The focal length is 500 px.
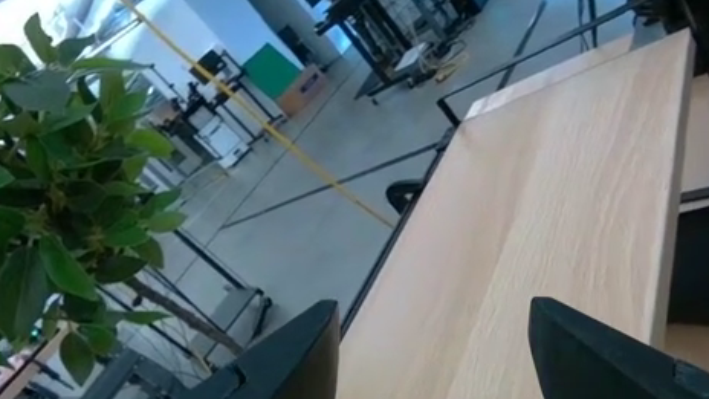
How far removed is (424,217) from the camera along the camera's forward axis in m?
0.382

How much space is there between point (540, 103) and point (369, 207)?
275.9cm

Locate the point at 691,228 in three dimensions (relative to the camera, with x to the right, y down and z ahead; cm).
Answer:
(21.3, 1.8, 29.8)

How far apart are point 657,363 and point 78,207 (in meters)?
0.293

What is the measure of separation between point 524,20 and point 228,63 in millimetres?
2805

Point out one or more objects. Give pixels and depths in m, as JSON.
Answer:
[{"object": "plank", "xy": [549, 223], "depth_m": 0.274}]

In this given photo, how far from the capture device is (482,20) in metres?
4.515

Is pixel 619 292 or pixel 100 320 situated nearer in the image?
pixel 619 292

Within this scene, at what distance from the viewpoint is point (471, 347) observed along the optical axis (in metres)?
0.247

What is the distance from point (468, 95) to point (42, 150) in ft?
11.192

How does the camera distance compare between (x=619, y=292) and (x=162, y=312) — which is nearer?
(x=619, y=292)

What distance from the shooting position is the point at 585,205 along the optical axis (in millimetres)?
263

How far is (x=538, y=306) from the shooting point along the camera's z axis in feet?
0.324

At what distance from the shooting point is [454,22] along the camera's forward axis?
4.955 metres

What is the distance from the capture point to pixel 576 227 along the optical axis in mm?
256

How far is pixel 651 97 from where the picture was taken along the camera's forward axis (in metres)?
0.294

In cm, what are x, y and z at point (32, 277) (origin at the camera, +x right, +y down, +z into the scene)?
(-16.1, 4.0, 25.5)

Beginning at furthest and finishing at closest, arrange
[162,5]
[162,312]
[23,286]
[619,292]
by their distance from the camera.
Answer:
[162,5] → [162,312] → [23,286] → [619,292]
